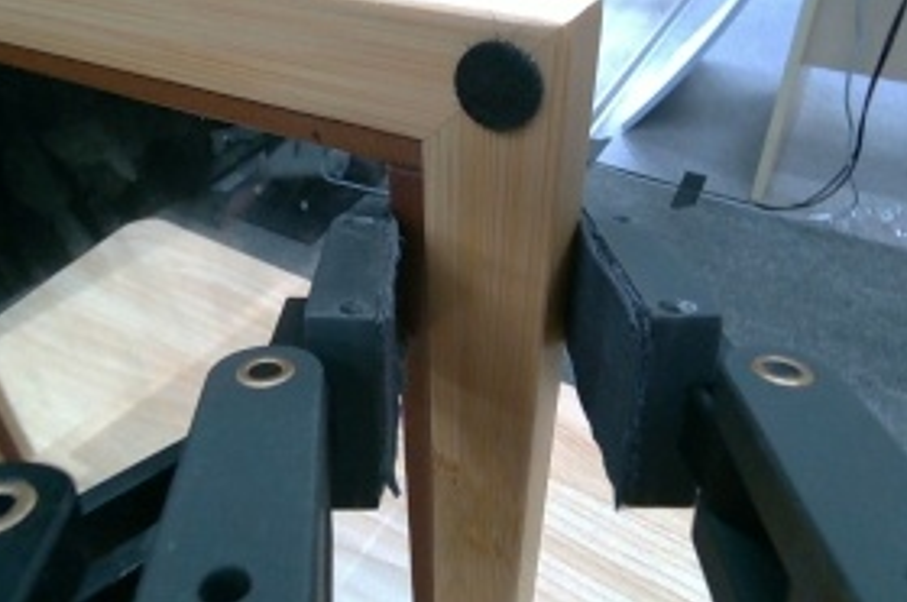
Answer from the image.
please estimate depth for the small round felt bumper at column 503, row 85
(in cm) 7.9 centimeters
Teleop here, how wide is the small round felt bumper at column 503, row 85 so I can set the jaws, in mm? 10 millimeters
